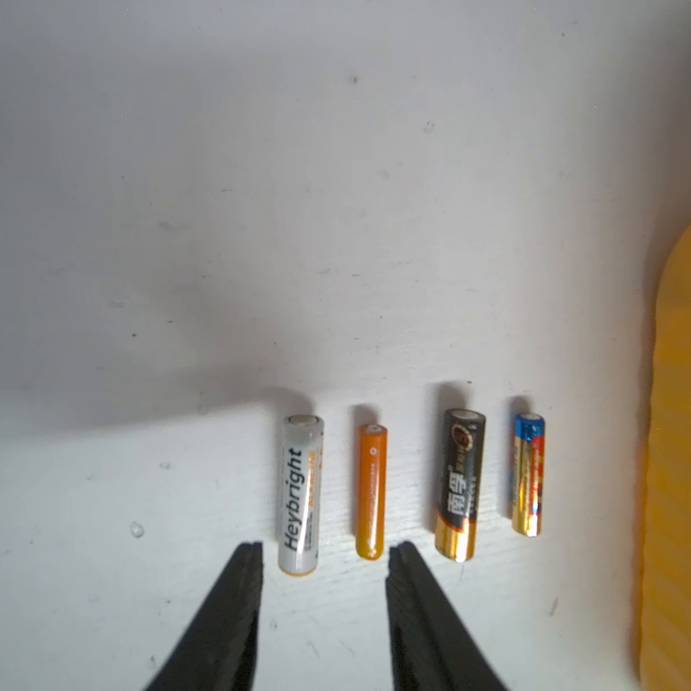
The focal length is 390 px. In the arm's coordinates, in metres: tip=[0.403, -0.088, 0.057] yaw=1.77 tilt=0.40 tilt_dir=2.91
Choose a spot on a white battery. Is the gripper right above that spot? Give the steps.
White battery: pixel (300, 471)
Spot straight below the gripper: (312, 494)
Offset right in the picture ≈ -0.004 m
Offset up in the picture ≈ 0.008 m
Picture right, in the arm's axes = (cos(yaw), sin(yaw)) = (cos(1.77), sin(1.77)) = (-0.198, 0.980)
Picture up, in the arm's axes = (-sin(yaw), cos(yaw)) = (-0.980, -0.198)
Move = offset right × picture right + offset up × picture up = -0.004 × (-0.198, 0.980) + 0.008 × (-0.980, -0.198) = (-0.007, -0.006) m
Goal = tip + move = (0.403, -0.088) + (-0.007, -0.006) = (0.396, -0.094) m
Distance to move = √((-0.007)² + (-0.006)²) = 0.009 m
Lined up (within 0.02 m)? 0.009 < 0.02, so yes
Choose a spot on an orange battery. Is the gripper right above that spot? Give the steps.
Orange battery: pixel (374, 433)
Spot straight below the gripper: (312, 494)
Offset right in the picture ≈ 0.022 m
Offset up in the picture ≈ 0.017 m
Picture right, in the arm's axes = (cos(yaw), sin(yaw)) = (cos(1.77), sin(1.77)) = (-0.198, 0.980)
Picture up, in the arm's axes = (-sin(yaw), cos(yaw)) = (-0.980, -0.198)
Move = offset right × picture right + offset up × picture up = 0.022 × (-0.198, 0.980) + 0.017 × (-0.980, -0.198) = (-0.021, 0.018) m
Goal = tip + move = (0.403, -0.088) + (-0.021, 0.018) = (0.382, -0.070) m
Distance to move = √((-0.021)² + 0.018²) = 0.028 m
Lined up (within 0.02 m)? 0.028 ≥ 0.02, so no
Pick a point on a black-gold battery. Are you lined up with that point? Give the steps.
Black-gold battery: pixel (462, 442)
Spot straight below the gripper: (312, 494)
Offset right in the picture ≈ 0.051 m
Offset up in the picture ≈ 0.014 m
Picture right, in the arm's axes = (cos(yaw), sin(yaw)) = (cos(1.77), sin(1.77)) = (-0.198, 0.980)
Picture up, in the arm's axes = (-sin(yaw), cos(yaw)) = (-0.980, -0.198)
Move = offset right × picture right + offset up × picture up = 0.051 × (-0.198, 0.980) + 0.014 × (-0.980, -0.198) = (-0.024, 0.047) m
Goal = tip + move = (0.403, -0.088) + (-0.024, 0.047) = (0.379, -0.041) m
Distance to move = √((-0.024)² + 0.047²) = 0.053 m
Lined up (within 0.02 m)? 0.053 ≥ 0.02, so no
